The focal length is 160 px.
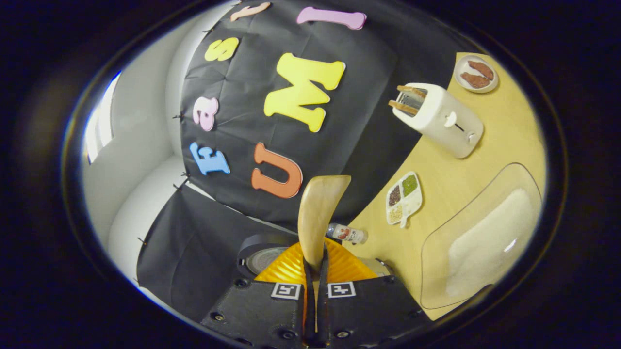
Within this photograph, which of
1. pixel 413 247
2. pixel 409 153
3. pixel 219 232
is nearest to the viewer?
pixel 413 247

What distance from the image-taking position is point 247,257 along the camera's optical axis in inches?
11.49

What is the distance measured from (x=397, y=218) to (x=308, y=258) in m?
0.443

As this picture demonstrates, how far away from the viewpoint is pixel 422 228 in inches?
12.47

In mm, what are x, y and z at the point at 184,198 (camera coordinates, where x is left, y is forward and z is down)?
(934, 846, 174)

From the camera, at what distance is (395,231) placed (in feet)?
1.397

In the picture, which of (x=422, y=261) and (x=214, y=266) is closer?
(x=422, y=261)

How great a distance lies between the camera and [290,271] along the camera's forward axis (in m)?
0.083

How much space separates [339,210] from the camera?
0.798 m

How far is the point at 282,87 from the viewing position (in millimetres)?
557

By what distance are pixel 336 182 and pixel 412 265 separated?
392mm

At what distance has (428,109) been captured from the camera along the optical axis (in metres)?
0.212

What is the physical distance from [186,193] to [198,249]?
0.529m

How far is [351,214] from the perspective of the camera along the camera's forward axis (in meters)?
0.796

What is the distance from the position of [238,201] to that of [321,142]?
0.754 metres

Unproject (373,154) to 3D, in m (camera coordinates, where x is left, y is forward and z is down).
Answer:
(-0.259, 0.608, -0.110)
